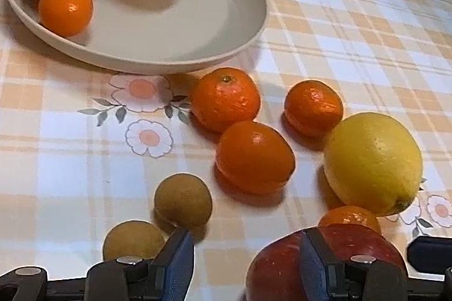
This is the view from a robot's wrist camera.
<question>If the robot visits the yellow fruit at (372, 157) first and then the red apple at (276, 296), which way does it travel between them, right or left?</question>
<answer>Left</answer>
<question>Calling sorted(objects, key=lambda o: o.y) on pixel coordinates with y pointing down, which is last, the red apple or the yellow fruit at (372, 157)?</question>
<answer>The red apple</answer>
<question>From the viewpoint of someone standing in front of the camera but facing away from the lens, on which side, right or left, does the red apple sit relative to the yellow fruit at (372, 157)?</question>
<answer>Left</answer>
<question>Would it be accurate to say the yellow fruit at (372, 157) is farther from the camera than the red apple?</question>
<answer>Yes</answer>
